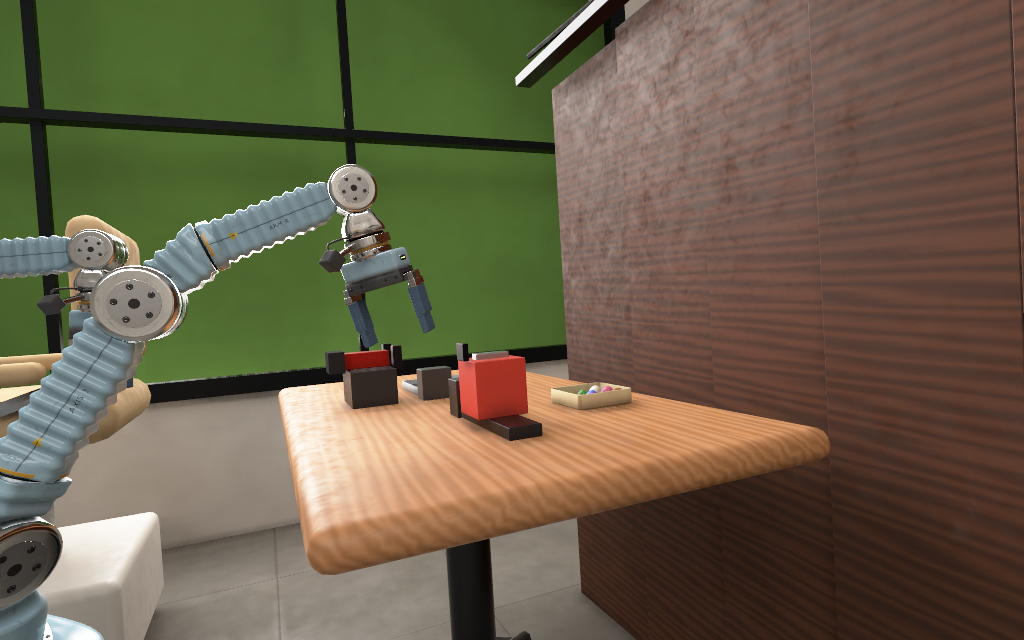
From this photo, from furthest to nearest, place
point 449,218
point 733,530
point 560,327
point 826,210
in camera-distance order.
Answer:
point 560,327
point 449,218
point 733,530
point 826,210

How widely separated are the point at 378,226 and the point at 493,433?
369mm

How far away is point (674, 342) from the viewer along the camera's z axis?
1292mm

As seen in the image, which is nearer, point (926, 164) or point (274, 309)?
point (926, 164)

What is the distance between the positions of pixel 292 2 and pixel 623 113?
7.788 feet

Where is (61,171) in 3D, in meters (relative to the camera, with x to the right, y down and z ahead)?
(-2.029, -0.669, 2.552)

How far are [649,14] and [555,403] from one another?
91.0cm

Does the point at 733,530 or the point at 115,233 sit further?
the point at 115,233

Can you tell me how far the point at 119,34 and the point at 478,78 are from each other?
1782 millimetres

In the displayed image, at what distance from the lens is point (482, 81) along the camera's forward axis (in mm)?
3362

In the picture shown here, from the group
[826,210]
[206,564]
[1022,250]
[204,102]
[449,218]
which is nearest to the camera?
[1022,250]

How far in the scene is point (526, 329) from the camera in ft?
11.397

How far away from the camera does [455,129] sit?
129.69 inches

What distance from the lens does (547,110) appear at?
11.596ft

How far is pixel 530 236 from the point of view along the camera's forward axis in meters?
3.486

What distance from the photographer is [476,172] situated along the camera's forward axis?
334.6cm

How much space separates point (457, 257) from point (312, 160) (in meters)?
0.929

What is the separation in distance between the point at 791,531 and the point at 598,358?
2.417 ft

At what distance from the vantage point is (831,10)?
853mm

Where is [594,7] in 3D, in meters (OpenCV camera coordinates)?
(0.197, -0.748, 1.356)

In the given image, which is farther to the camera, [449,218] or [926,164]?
[449,218]

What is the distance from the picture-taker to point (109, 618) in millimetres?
1374

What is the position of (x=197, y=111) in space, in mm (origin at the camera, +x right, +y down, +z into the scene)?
(-1536, -1018, 2767)
